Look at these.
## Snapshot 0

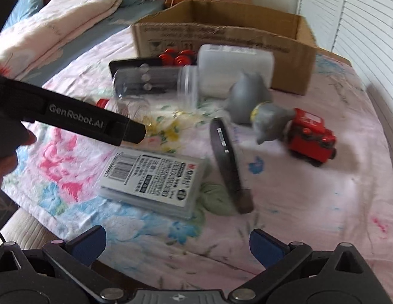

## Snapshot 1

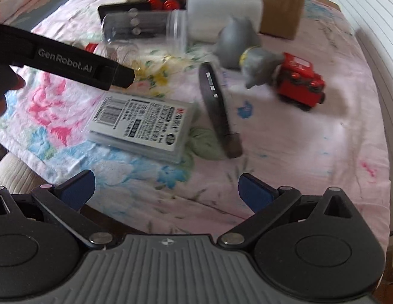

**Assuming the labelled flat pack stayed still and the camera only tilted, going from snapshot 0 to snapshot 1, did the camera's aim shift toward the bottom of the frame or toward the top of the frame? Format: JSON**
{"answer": "toward the bottom of the frame"}

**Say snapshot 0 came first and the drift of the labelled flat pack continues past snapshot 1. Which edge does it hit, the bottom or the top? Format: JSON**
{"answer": "the top"}

